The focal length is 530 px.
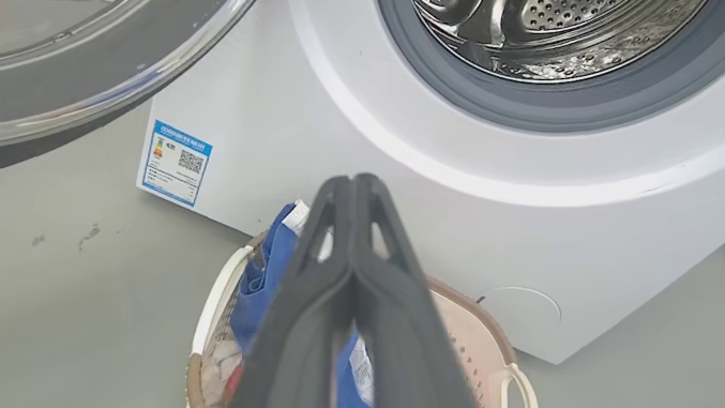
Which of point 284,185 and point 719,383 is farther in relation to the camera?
point 719,383

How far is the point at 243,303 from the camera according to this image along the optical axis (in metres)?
0.485

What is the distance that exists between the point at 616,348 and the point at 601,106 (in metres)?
0.516

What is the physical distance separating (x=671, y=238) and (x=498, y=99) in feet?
0.804

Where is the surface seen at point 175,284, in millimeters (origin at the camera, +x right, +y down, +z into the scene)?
(-216, 92, 620)

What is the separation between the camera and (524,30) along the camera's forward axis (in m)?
0.833

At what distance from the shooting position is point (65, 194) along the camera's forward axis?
645mm

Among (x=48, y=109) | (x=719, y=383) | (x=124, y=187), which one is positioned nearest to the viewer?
(x=48, y=109)

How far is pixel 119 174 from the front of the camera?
0.693m

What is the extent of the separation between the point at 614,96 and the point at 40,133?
465 millimetres

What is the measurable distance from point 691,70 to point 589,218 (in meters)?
0.179

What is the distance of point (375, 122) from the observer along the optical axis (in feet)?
1.769

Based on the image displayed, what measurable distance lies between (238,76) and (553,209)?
0.353 m

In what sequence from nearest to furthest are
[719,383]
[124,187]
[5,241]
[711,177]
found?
1. [711,177]
2. [5,241]
3. [124,187]
4. [719,383]

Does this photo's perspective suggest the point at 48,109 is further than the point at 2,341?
No

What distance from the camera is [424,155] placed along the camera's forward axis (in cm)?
55.4

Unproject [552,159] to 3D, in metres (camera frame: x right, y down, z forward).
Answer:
(0.194, -0.046, 0.534)

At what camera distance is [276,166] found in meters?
0.586

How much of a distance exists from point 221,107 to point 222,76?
38mm

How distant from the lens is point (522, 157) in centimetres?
53.8

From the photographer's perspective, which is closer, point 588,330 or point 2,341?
point 2,341

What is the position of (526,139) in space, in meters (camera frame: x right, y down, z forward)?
(0.165, -0.065, 0.525)

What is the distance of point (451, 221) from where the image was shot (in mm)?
591
